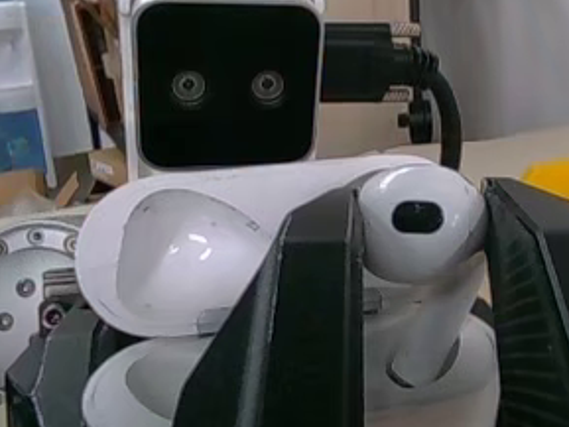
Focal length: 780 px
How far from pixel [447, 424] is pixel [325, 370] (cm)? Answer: 4 centimetres
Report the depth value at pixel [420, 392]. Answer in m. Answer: 0.10 metres
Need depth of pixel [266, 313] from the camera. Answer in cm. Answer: 7 centimetres
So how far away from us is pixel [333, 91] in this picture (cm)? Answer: 18 centimetres
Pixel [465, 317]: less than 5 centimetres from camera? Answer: Nope
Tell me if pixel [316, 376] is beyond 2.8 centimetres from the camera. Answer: Yep
